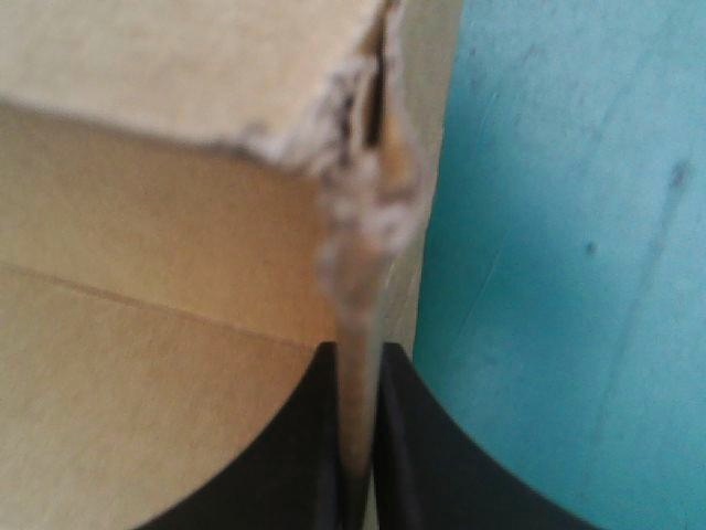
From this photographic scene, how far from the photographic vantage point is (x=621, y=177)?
199mm

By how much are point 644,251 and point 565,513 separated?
161 millimetres

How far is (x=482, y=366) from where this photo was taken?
21.9cm

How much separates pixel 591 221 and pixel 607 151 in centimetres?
2.6

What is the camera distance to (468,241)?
0.713 feet

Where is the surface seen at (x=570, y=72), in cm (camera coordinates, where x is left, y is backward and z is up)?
(-8.0, -20.2, 6.1)

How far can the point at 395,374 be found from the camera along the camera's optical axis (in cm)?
10.2

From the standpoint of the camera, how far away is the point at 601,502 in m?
0.209

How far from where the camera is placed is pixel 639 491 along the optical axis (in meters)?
0.204

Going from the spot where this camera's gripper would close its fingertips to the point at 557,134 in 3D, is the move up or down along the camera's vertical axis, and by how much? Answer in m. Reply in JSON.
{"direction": "up", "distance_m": 0.071}

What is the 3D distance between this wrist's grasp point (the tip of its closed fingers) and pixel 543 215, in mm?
119

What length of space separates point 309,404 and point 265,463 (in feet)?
0.058

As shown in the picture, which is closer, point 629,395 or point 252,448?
point 252,448

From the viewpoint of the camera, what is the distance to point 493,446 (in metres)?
0.220

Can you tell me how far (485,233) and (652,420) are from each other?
9.0cm

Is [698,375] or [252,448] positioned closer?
[252,448]

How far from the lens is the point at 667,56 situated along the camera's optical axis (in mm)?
192

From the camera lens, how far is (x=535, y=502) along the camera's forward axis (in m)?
0.065

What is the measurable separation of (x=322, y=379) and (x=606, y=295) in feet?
0.472

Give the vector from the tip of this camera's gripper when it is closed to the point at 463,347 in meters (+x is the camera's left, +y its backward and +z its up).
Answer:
(-0.044, -0.098, -0.012)

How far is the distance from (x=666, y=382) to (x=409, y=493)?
172 millimetres

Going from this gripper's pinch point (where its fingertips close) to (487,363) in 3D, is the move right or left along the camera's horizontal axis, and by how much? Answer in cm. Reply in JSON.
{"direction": "right", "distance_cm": 5.3}

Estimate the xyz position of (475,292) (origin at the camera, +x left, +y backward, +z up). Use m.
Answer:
(-0.049, -0.218, -0.021)

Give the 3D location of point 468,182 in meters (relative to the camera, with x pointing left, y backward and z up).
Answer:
(-0.046, -0.216, 0.022)

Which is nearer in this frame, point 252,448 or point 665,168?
point 252,448
